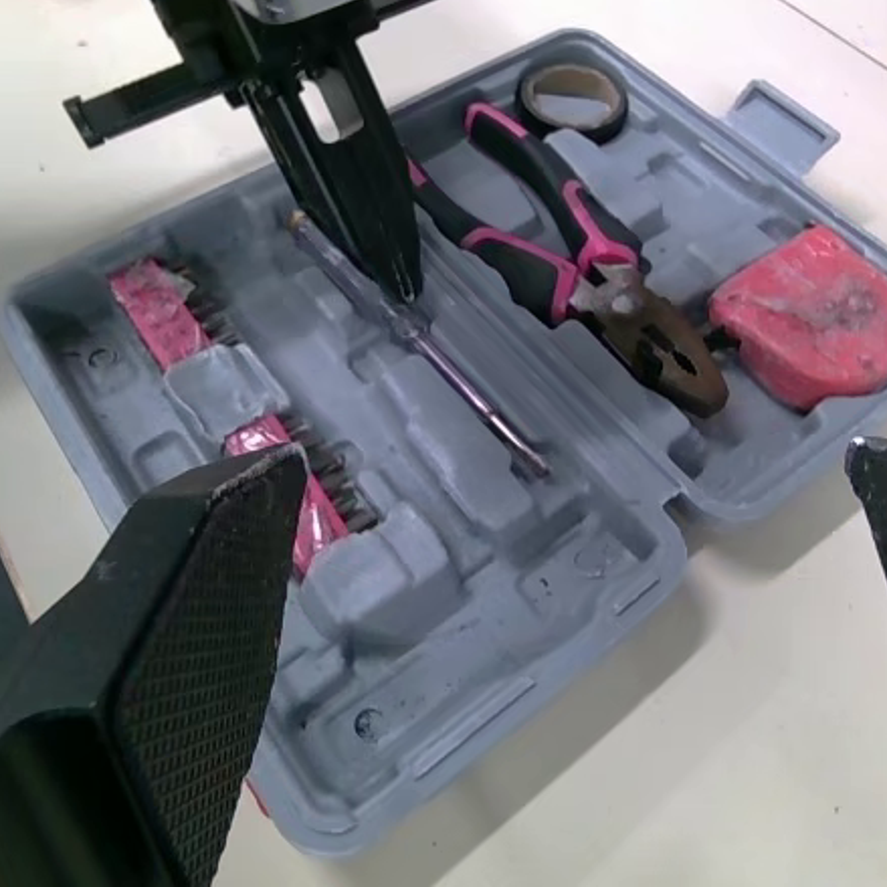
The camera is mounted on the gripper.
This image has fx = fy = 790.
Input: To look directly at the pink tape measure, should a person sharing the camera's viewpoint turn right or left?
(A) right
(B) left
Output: A
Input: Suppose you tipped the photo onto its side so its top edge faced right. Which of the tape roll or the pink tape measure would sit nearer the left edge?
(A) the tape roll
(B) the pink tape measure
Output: B
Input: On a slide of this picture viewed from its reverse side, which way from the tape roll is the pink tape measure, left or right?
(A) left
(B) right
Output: A
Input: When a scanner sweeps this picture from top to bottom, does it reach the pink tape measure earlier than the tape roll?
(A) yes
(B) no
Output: B
